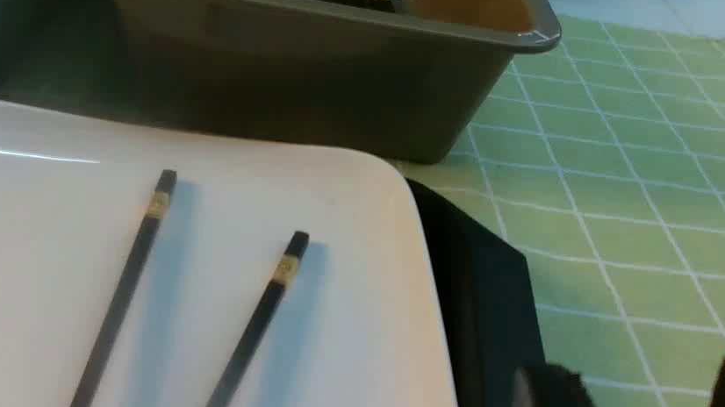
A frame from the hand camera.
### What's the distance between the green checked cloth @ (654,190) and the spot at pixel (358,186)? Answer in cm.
18.6 cm

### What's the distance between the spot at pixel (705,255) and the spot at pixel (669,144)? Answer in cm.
11.2 cm

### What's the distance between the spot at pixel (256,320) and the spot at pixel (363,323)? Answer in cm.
4.2 cm

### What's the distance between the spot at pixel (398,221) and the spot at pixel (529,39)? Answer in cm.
10.4 cm

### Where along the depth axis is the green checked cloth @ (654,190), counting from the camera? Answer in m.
0.446 m

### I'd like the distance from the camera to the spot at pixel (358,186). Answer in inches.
14.2 in

